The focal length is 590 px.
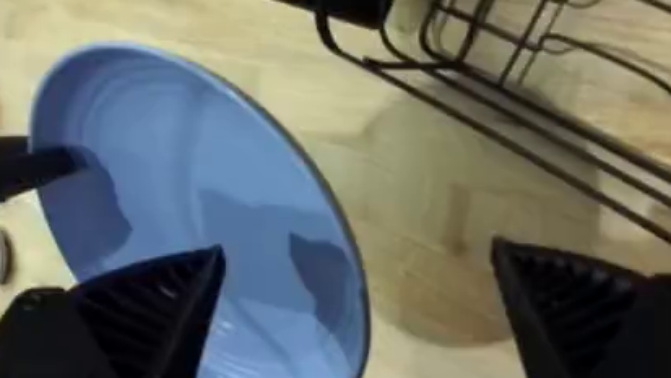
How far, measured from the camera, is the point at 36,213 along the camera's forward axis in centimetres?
72.6

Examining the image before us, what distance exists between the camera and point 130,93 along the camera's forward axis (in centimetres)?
23.8

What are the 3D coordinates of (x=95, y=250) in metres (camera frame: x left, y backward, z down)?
(0.117, -0.292, 0.030)

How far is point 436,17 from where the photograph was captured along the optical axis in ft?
1.26

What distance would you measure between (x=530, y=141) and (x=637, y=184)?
0.07 metres

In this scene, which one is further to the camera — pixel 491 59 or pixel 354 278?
pixel 491 59

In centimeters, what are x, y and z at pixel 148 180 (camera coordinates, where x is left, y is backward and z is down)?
(8.3, -26.7, -0.4)

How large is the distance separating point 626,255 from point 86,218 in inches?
10.92

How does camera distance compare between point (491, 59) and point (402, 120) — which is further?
point (402, 120)

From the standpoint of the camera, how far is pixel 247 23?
19.42 inches

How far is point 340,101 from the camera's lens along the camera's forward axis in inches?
17.12

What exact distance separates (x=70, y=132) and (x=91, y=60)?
0.05 m

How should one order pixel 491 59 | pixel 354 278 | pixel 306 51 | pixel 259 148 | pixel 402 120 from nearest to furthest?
pixel 354 278
pixel 259 148
pixel 491 59
pixel 402 120
pixel 306 51

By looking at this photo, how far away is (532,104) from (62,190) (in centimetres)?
25.4

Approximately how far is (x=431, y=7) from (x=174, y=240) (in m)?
0.22

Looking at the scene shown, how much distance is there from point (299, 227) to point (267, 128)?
4.6 centimetres

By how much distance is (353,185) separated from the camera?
42.9 cm

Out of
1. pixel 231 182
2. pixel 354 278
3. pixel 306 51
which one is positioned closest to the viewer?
pixel 354 278

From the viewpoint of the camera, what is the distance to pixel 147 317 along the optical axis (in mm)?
159

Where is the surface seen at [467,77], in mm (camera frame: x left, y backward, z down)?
(-82, -371, -70)

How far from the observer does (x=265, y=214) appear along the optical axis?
231 millimetres

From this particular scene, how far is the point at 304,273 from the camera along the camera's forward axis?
8.96 inches

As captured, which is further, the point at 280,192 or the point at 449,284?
the point at 449,284
